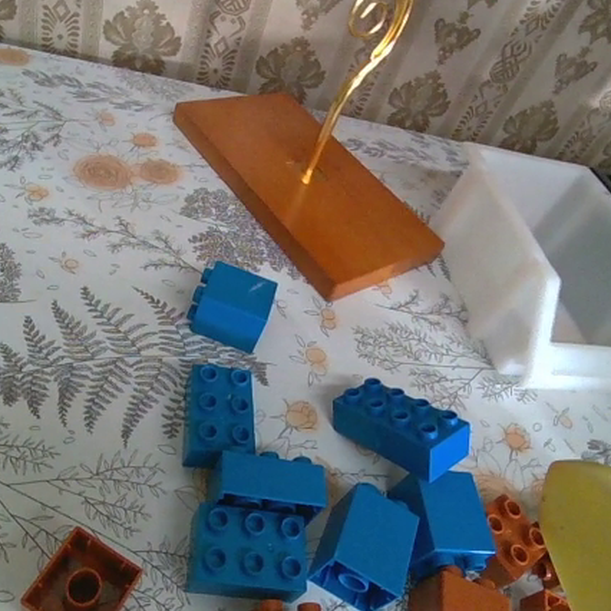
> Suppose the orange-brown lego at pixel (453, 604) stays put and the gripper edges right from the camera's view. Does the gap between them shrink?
yes
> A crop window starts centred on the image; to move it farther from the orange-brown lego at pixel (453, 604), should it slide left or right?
left
